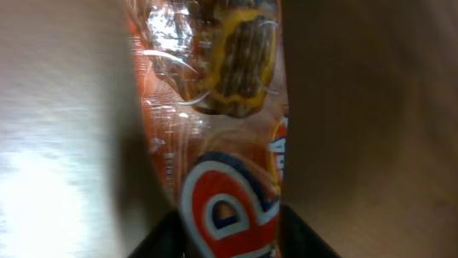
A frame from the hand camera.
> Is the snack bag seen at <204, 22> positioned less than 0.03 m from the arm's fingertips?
no
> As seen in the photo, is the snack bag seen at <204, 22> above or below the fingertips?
above
